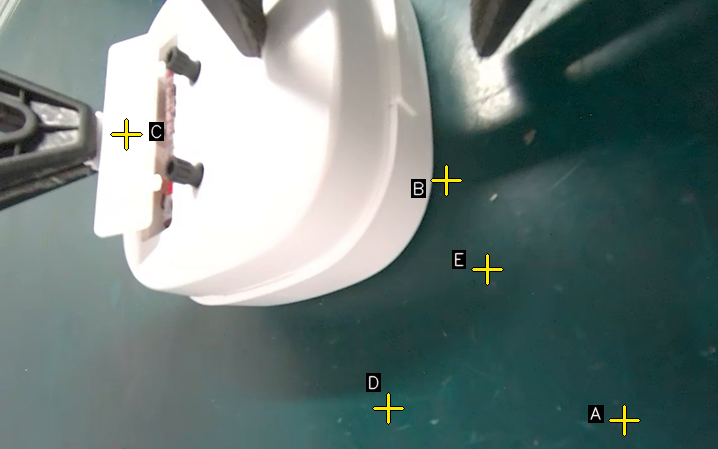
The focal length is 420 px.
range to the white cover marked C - 12.2 centimetres
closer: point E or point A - Point A
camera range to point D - 10.1 centimetres
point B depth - 10.4 centimetres
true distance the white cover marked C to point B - 8.9 centimetres
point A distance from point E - 3.6 centimetres
